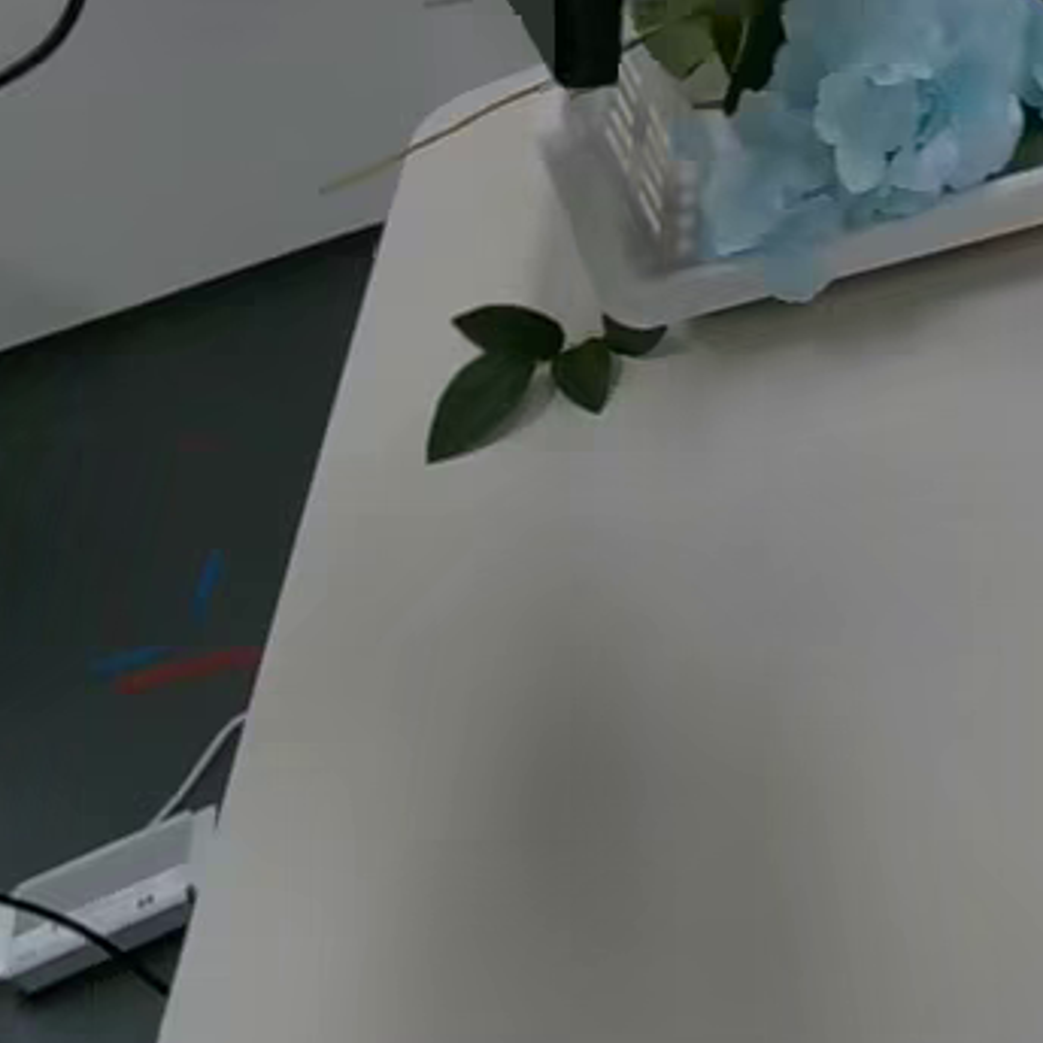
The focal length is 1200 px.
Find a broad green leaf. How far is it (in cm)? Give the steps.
Location: (480, 398)
Endpoints: (428, 452), (524, 356)
Size in the image = sqrt((524 - 428)**2 + (452 - 356)**2) = 136 px
Actual size ~ 7.2 cm
Distance = focal length * actual size / size in the image = 1200 * 7.2 / 136 = 63.5 cm
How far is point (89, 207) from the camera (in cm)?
249.9
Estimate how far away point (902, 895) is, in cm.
37.3
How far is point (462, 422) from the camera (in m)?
0.62
